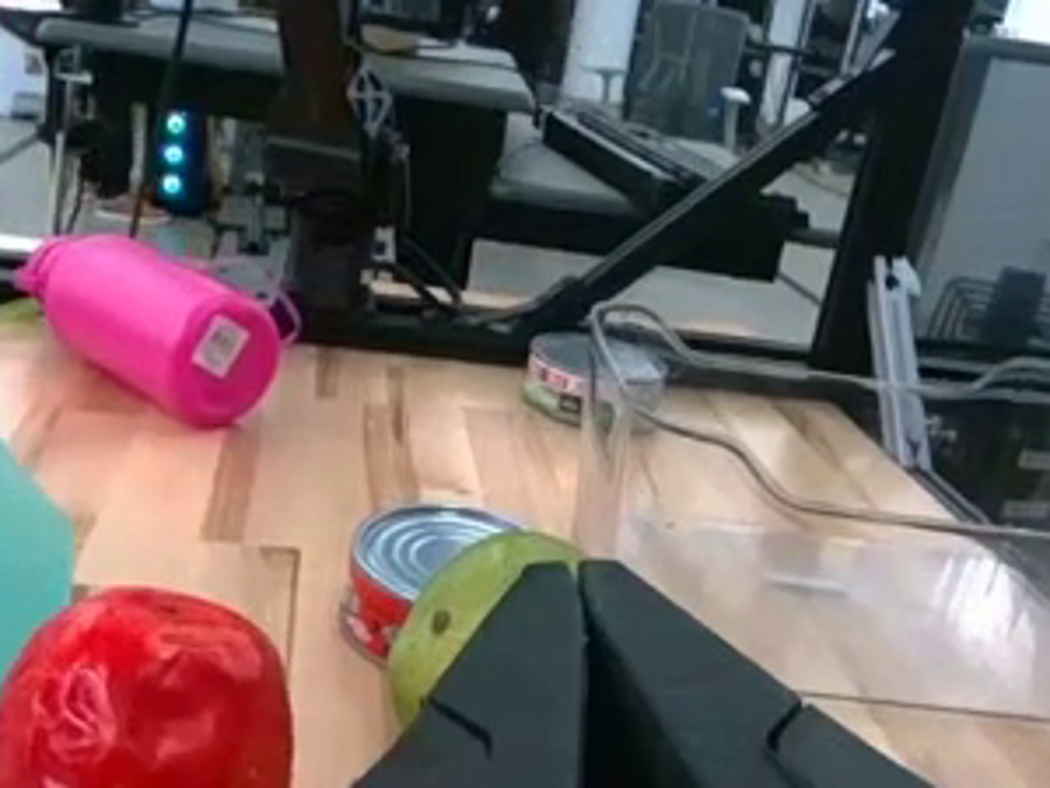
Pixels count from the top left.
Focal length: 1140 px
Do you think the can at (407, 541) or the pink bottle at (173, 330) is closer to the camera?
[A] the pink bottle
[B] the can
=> [B] the can
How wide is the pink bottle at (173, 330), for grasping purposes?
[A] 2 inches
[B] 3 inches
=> [B] 3 inches
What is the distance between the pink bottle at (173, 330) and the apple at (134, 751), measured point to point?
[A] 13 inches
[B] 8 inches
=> [A] 13 inches
